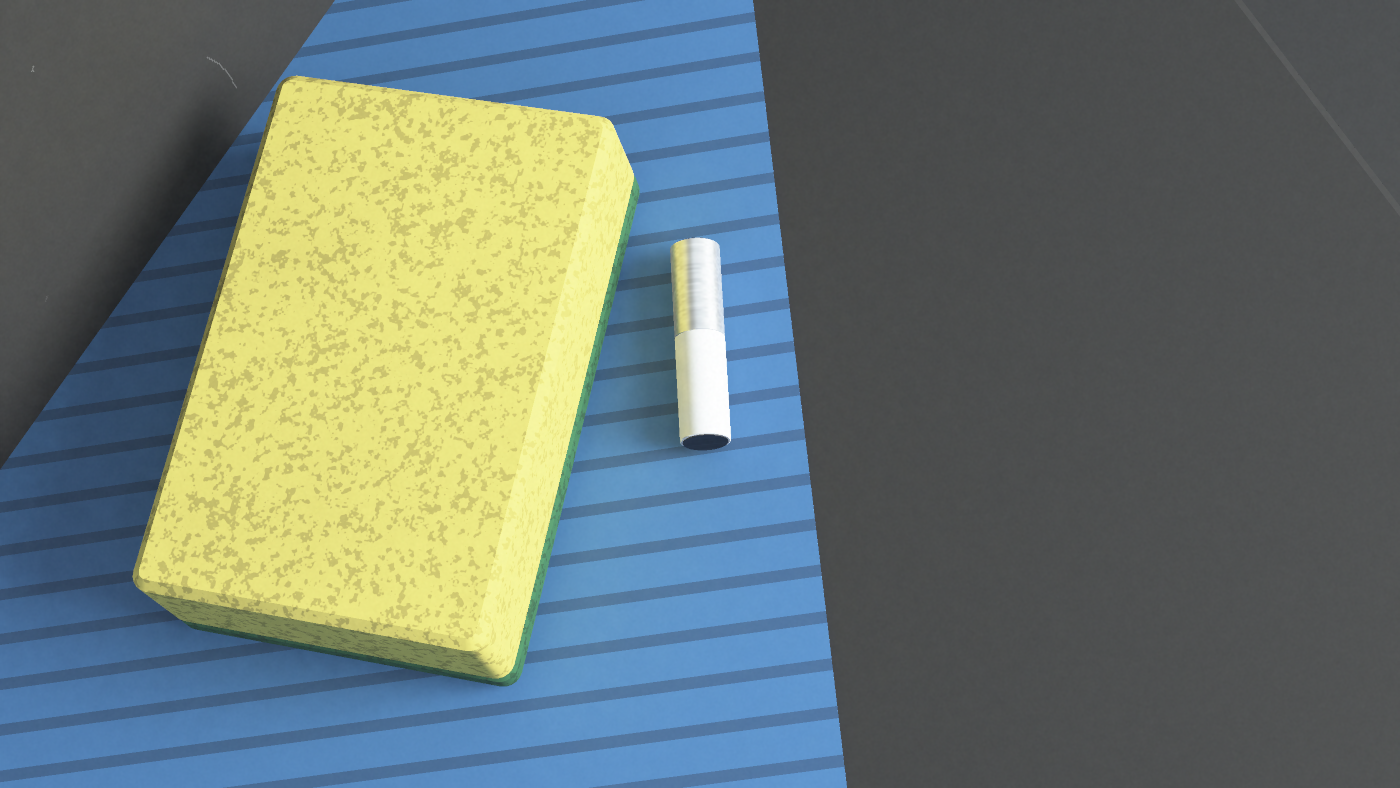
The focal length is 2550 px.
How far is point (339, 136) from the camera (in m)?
0.530
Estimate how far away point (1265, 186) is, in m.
0.530
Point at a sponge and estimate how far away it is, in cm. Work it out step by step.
Position in the image: (393, 379)
Endpoints: (320, 652), (456, 97)
Apparent size = √((456 − 320)² + (652 − 97)²) = 571 px
True size ≈ 11.8 cm
Distance = focal length × true size / apparent size = 2550 × 11.8 / 571 = 52.7 cm
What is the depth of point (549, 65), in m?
0.565
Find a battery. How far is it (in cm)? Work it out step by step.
Position in the image: (700, 344)
Endpoints: (693, 238), (706, 449)
Apparent size = √((706 − 693)² + (449 − 238)²) = 211 px
True size ≈ 4.5 cm
Distance = focal length × true size / apparent size = 2550 × 4.5 / 211 = 54.4 cm
